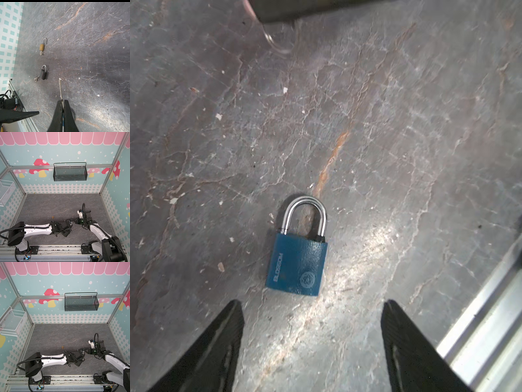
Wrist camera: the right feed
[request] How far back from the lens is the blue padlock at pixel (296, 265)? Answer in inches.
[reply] about 5.8 inches
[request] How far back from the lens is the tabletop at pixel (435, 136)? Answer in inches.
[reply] about 7.2 inches
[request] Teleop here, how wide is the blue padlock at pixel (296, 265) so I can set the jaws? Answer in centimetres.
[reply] about 3.6 centimetres
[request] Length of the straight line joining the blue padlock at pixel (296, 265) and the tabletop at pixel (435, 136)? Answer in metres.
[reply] about 0.148 metres
